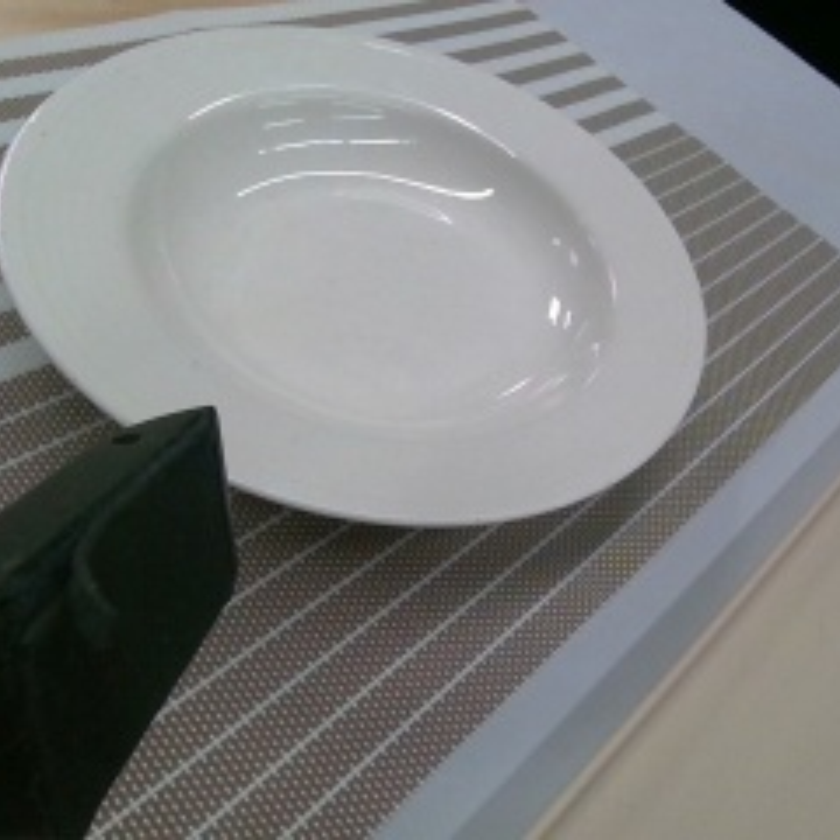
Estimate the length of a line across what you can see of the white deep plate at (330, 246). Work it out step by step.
Physical span ≈ 20.4 cm
Edge pixels: (0, 179), (698, 373)
Span in the image = √((698 − 0)² + (373 − 179)²) = 724 px
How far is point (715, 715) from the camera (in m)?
0.208
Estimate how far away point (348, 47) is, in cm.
28.9
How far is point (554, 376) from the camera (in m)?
0.248
